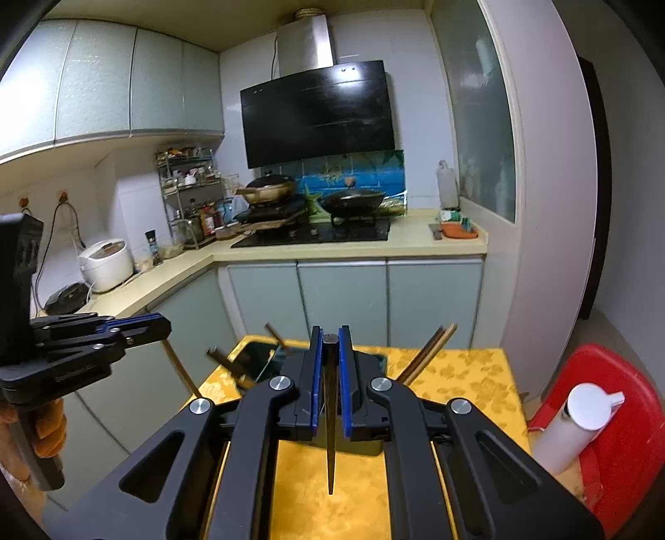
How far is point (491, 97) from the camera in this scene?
55.6 cm

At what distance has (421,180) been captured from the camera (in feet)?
4.291

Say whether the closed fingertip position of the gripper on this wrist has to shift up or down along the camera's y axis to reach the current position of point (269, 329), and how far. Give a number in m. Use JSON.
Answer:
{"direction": "down", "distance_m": 0.036}

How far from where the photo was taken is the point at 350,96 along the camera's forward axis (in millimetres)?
1093

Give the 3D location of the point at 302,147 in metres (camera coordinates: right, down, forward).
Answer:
(-0.149, -0.681, 1.266)

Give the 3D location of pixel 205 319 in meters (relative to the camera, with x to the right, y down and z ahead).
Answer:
(-0.593, 0.223, 1.101)

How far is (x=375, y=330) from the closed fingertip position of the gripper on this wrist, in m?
1.002

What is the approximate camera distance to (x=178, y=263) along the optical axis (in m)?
1.076

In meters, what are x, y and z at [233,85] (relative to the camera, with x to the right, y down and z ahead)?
(-0.652, -1.267, 1.294)

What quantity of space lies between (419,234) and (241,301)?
0.898 meters

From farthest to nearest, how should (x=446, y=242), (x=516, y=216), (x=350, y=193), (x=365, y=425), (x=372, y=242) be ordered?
(x=350, y=193)
(x=372, y=242)
(x=446, y=242)
(x=516, y=216)
(x=365, y=425)

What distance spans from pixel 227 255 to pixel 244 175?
0.705 meters

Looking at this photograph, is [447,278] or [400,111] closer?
[447,278]

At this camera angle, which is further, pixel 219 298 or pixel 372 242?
pixel 219 298

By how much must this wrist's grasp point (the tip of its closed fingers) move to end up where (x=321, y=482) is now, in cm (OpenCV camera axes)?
(-1.4, 27.5, 15.7)

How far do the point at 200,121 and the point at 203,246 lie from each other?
0.785 metres

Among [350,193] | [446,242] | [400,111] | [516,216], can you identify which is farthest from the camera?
[400,111]

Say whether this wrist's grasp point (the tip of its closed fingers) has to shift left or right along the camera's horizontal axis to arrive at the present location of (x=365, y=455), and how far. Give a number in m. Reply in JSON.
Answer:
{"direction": "right", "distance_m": 0.053}

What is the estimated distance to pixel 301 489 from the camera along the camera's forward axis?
0.902 ft

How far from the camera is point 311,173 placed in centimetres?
144.3

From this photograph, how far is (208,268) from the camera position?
3.710ft

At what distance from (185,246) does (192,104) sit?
0.870 m

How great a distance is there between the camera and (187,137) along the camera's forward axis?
1.182 m

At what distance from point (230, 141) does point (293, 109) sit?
0.552 m

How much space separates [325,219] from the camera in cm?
150.5

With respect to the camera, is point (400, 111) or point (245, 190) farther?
point (400, 111)

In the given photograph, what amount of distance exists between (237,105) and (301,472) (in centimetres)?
185.8
